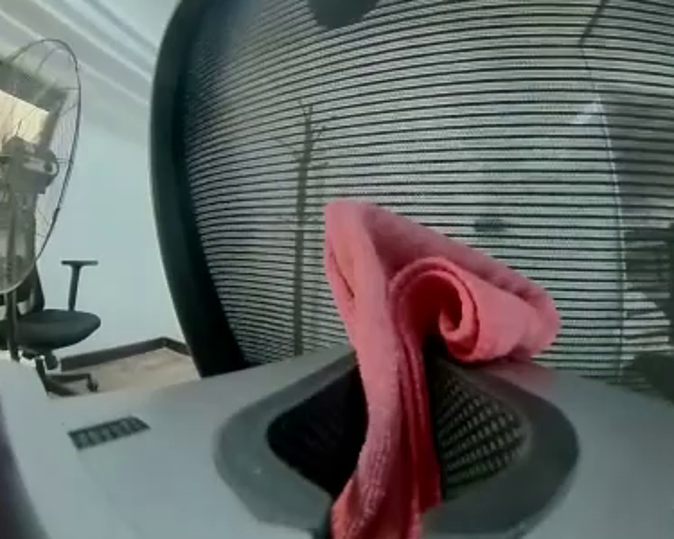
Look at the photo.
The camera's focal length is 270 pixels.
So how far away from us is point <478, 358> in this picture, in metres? Roughly 0.080 metres.
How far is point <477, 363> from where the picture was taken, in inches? Roughly 3.3 inches.
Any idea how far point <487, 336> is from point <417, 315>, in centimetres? I'd say 2.5 centimetres.
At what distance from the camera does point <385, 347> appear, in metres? Around 0.089 metres.
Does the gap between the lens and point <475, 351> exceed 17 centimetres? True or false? False.
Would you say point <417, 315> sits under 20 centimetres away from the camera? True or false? True.
